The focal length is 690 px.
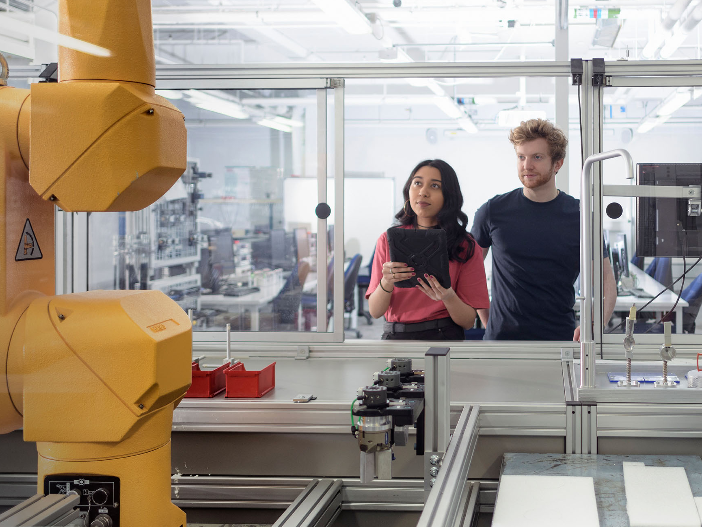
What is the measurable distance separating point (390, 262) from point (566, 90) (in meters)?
2.33

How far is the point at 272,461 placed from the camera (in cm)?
211

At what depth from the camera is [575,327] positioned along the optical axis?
2427 mm

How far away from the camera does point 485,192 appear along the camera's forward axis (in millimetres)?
10521

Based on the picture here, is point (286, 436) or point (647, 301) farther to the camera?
point (647, 301)

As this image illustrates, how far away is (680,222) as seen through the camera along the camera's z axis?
221cm

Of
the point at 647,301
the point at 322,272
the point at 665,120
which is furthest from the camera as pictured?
the point at 665,120

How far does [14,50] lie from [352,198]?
6.37 m

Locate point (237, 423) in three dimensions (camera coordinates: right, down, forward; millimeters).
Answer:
(-284, 423, 2023)

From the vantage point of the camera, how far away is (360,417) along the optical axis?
154 centimetres

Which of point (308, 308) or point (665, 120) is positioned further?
point (665, 120)

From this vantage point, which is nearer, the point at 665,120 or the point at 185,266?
the point at 185,266

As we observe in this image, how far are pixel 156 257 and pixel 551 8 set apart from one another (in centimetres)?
336

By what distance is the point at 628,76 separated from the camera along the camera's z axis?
203 cm

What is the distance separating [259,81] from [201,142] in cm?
86

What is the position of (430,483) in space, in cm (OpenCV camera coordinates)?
(20, 51, 167)

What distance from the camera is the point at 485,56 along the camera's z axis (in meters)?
7.26

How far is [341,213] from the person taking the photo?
2.47m

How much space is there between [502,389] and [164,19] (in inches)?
156

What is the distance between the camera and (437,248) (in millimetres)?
2319

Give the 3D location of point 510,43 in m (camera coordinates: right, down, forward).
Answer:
(1.52, -2.10, 6.25)

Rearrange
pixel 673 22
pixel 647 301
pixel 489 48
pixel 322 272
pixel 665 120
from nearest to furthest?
pixel 322 272, pixel 647 301, pixel 673 22, pixel 489 48, pixel 665 120

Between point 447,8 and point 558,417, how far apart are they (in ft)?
13.7
